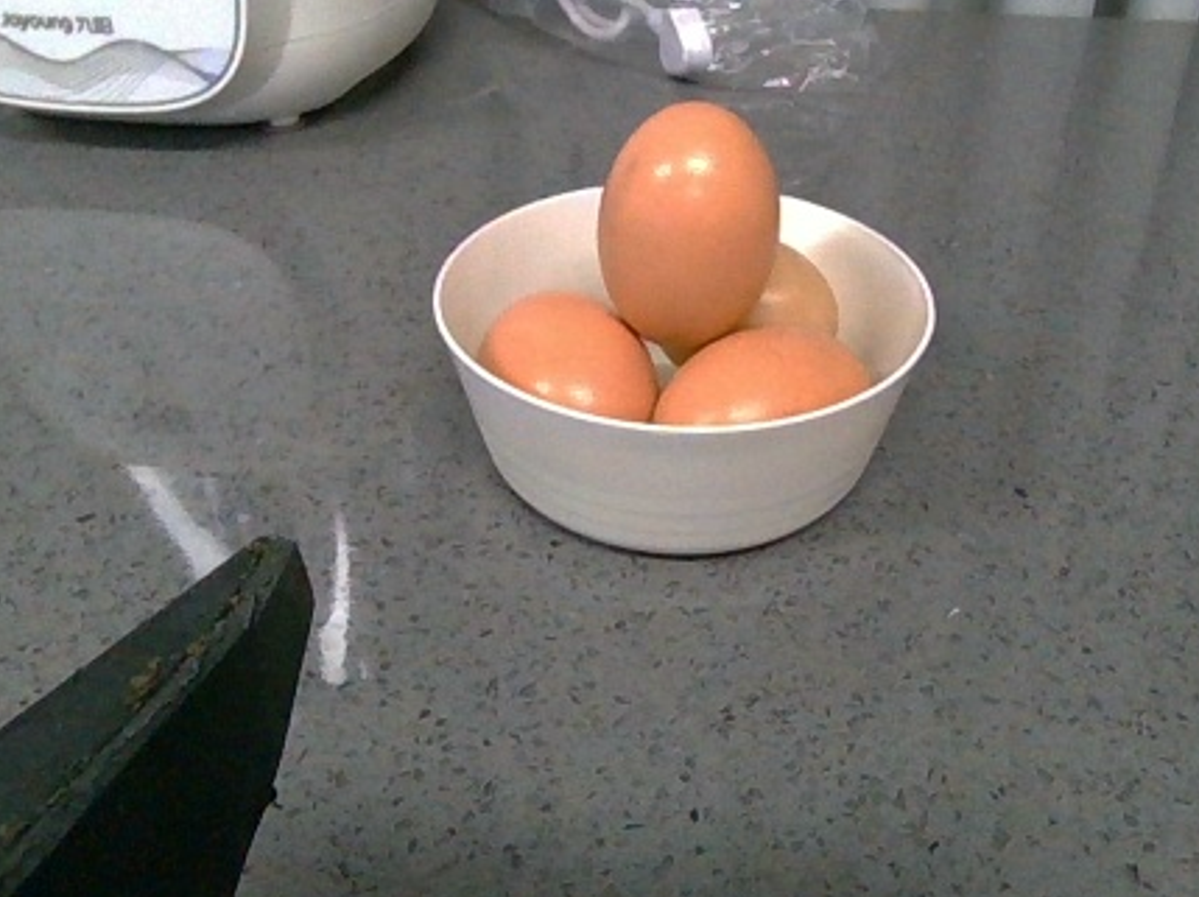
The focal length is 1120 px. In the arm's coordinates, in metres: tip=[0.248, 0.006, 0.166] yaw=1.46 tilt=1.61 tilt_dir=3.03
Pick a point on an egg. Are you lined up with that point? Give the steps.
Egg: at (551, 345)
Going straight down, the gripper lands: below the image
Offset right in the image ≈ -0.034 m
Offset up in the image ≈ 0.148 m
Image right, in the arm's axes = (cos(yaw), sin(yaw)) = (cos(1.46), sin(1.46)) = (0.111, 0.994)
Image up, in the arm's axes = (-sin(yaw), cos(yaw)) = (-0.994, 0.111)
Move = offset right * image right + offset up * image up = -0.034 * (0.111, 0.994) + 0.148 * (-0.994, 0.111) = (-0.151, -0.017) m
Goal = tip + move = (0.248, 0.006) + (-0.151, -0.017) = (0.097, -0.011) m
Distance to move = sqrt((-0.151)^2 + (-0.017)^2) = 0.152 m
Lined up (within 0.02 m)? 0.152 >= 0.02, so no
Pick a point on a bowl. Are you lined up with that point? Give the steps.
Bowl: at (633, 484)
Going straight down, the gripper lands: below the image
Offset right in the image ≈ -0.014 m
Offset up in the image ≈ 0.114 m
Image right, in the arm's axes = (cos(yaw), sin(yaw)) = (cos(1.46), sin(1.46)) = (0.111, 0.994)
Image up, in the arm's axes = (-sin(yaw), cos(yaw)) = (-0.994, 0.111)
Move = offset right * image right + offset up * image up = -0.014 * (0.111, 0.994) + 0.114 * (-0.994, 0.111) = (-0.115, -0.001) m
Goal = tip + move = (0.248, 0.006) + (-0.115, -0.001) = (0.133, 0.005) m
Distance to move = sqrt((-0.115)^2 + (-0.001)^2) = 0.115 m
Lined up (within 0.02 m)? 0.115 >= 0.02, so no
